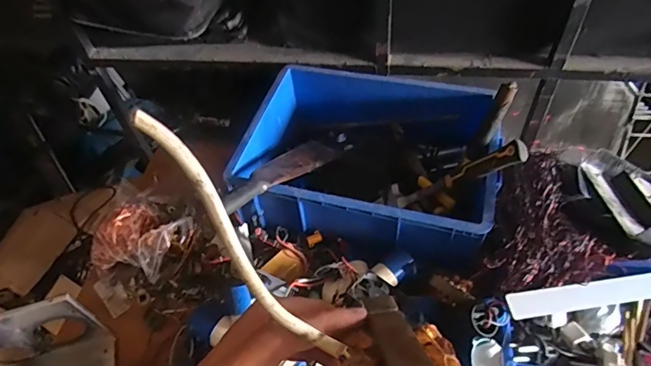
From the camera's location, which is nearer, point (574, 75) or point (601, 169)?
point (601, 169)

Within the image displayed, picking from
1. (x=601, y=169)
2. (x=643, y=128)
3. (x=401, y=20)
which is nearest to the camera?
(x=601, y=169)

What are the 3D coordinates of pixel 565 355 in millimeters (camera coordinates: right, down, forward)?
(377, 271, 708)

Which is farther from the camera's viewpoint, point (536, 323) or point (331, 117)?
point (331, 117)

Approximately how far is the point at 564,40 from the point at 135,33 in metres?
0.938

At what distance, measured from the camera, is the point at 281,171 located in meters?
0.854

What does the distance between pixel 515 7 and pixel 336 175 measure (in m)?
0.502

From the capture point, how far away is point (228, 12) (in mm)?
1058

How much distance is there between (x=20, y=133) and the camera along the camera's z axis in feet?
5.964

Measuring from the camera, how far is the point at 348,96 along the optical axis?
1.033 m

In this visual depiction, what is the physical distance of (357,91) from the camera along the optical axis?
3.344ft

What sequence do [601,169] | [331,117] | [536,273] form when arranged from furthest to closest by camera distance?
1. [331,117]
2. [601,169]
3. [536,273]

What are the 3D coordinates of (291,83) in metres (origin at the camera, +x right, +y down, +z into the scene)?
(-0.078, -0.230, 1.044)

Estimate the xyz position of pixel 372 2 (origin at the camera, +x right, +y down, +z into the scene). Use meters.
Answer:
(0.095, -0.368, 0.918)

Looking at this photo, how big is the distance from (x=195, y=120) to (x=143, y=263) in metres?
0.780

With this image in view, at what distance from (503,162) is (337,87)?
428 millimetres

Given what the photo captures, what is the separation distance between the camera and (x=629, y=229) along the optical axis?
0.748 m

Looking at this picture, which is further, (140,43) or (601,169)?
(140,43)

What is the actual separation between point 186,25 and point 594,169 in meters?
0.878

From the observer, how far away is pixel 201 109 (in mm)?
2132

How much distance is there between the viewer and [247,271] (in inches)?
7.24

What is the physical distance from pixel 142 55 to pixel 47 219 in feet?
2.058

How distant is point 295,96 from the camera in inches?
41.82
